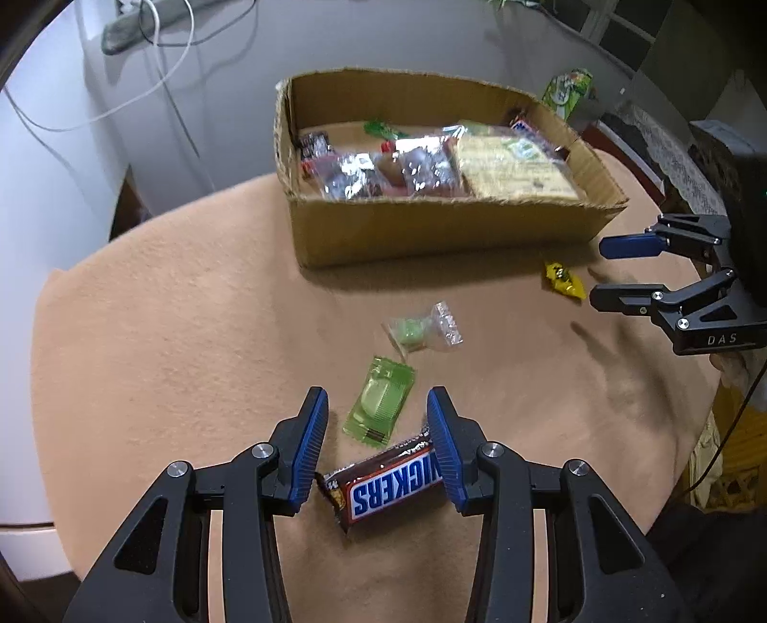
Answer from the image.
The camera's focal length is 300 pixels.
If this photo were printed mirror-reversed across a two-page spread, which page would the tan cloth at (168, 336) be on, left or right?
right
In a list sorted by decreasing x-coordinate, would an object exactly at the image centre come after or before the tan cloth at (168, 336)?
before
